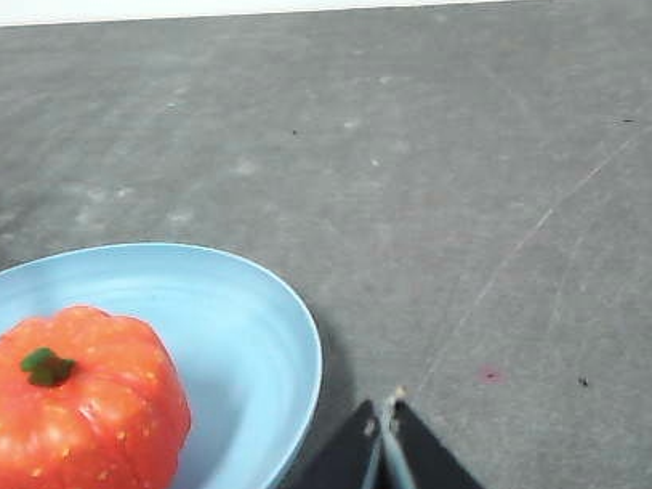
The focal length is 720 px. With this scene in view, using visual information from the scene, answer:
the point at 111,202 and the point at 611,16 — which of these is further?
the point at 611,16

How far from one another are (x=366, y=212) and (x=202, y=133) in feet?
0.558

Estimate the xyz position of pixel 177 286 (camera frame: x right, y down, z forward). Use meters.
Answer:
(-0.071, 0.020, 0.353)

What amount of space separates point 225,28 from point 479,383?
542mm

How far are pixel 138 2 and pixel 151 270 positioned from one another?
0.515 meters

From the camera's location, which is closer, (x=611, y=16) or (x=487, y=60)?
(x=487, y=60)

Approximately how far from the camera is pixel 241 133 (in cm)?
51.8

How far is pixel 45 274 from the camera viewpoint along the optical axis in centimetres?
35.8

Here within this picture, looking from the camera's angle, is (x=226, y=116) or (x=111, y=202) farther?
(x=226, y=116)

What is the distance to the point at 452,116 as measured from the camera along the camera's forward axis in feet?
1.644

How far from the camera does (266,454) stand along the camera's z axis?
0.269 m

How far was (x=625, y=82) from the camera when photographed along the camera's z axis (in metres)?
0.514

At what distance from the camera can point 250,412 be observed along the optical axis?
0.949ft

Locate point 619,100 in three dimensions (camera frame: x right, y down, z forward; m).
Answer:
(0.202, -0.099, 0.490)

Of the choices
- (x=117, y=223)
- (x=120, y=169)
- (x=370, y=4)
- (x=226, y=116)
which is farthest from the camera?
(x=370, y=4)

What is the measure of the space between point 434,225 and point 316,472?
0.301 m

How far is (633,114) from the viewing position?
1.542 ft

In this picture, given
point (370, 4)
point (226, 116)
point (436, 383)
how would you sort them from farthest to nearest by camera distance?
point (370, 4)
point (226, 116)
point (436, 383)

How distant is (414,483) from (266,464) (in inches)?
7.08

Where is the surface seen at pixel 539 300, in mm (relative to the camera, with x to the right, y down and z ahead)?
(98, 26, 325)

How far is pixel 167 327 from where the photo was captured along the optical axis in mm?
341

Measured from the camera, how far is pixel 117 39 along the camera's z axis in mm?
736

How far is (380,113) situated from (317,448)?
12.00 inches
